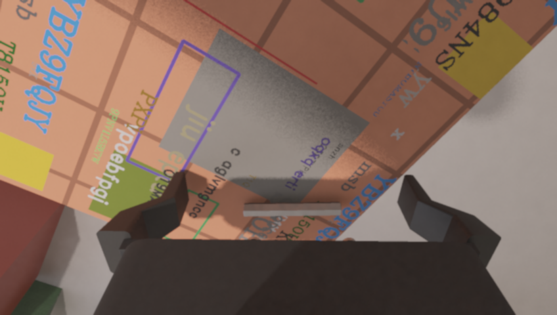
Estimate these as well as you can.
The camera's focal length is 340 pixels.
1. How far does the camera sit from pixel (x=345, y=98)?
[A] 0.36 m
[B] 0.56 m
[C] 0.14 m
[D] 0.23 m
C
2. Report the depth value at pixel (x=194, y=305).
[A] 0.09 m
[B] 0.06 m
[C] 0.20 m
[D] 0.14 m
A
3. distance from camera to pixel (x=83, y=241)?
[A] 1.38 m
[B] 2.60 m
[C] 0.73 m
A
